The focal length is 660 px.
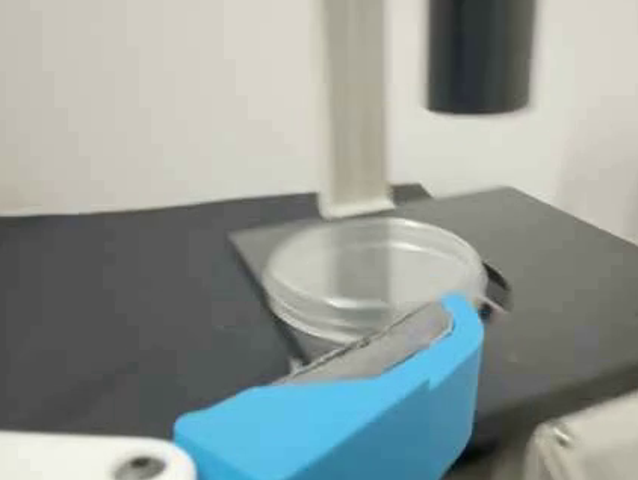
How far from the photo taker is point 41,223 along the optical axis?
1.047 m

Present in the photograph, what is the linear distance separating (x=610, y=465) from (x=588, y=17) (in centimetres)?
32.6

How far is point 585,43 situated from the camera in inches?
17.00

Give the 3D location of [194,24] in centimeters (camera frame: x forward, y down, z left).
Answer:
(99.6, -31.9, 18.3)

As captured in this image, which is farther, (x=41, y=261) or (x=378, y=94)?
(x=41, y=261)

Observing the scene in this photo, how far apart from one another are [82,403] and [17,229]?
516 mm

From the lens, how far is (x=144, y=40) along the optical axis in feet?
3.283

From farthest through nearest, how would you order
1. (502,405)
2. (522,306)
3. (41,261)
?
1. (41,261)
2. (522,306)
3. (502,405)

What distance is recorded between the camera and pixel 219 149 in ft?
3.520

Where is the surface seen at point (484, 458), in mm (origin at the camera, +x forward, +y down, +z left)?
(303, 101, -77)

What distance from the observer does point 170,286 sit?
80.8 cm

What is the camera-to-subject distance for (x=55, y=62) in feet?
3.303

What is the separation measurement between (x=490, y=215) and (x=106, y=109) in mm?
799

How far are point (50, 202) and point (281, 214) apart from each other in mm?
370

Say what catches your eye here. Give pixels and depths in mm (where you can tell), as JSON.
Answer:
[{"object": "stage", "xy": [578, 299], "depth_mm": 277}, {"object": "dish", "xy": [374, 273]}]

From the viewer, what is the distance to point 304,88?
3.429 ft

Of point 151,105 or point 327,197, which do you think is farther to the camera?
point 151,105

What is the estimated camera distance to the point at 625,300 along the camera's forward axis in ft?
0.897
